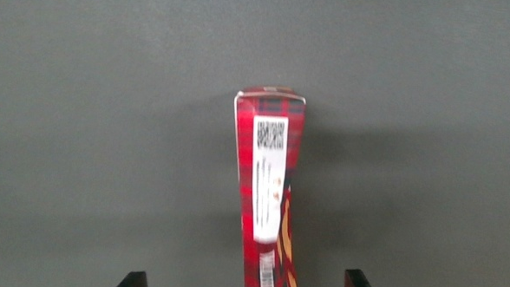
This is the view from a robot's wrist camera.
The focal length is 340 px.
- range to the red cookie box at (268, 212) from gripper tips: 0.04 metres.
